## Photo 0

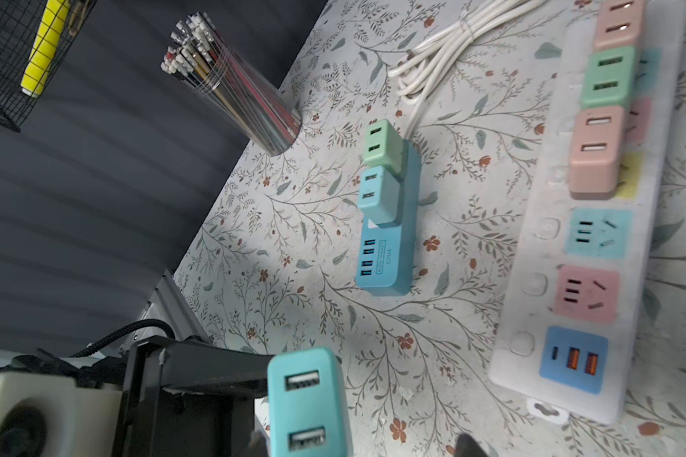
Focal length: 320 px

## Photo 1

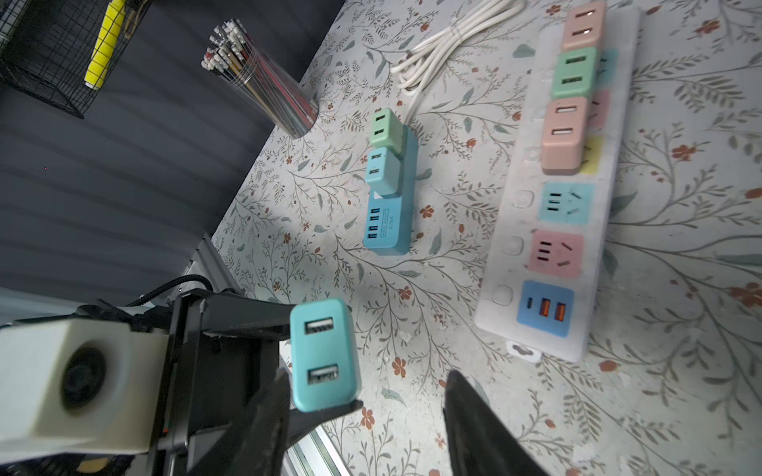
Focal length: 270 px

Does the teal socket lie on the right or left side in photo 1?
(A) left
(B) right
B

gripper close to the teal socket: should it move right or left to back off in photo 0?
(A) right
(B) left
B

